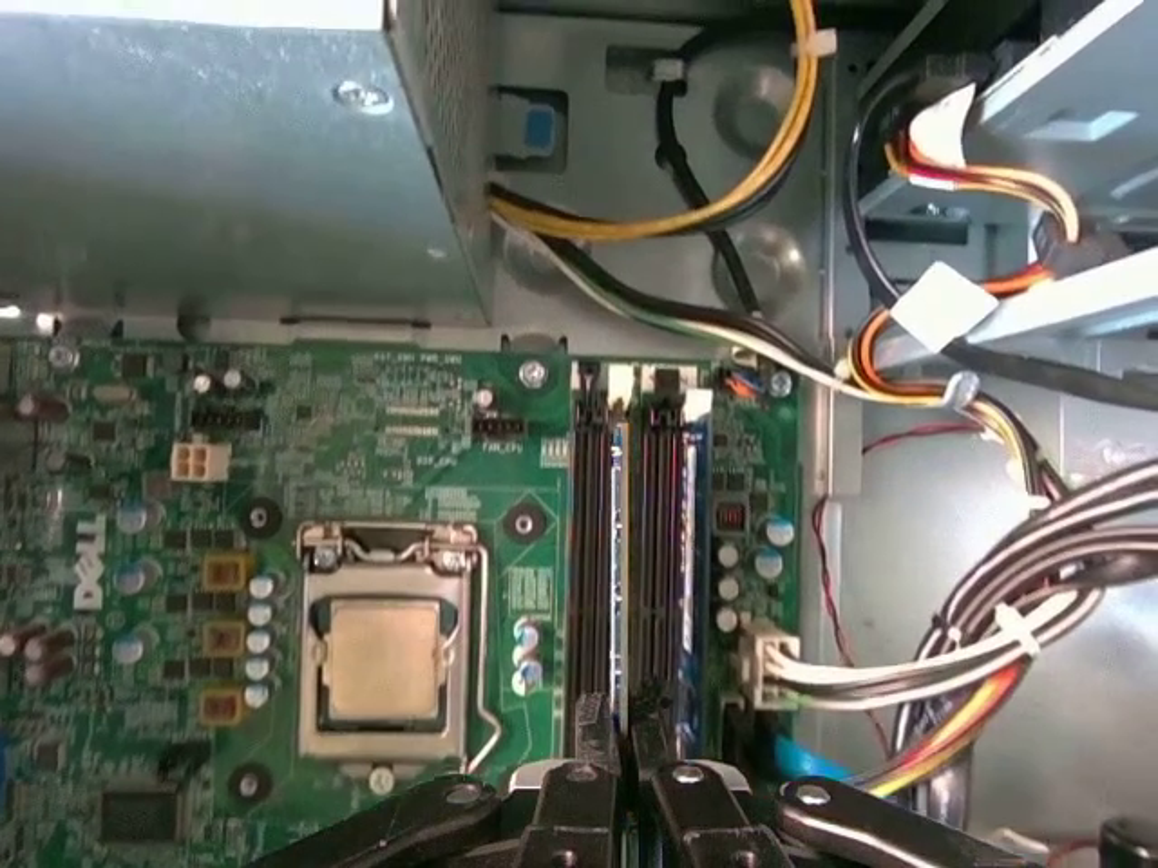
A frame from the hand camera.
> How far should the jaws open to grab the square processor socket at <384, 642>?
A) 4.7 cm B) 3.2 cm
B
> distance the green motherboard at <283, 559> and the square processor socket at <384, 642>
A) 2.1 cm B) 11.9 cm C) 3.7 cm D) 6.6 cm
C
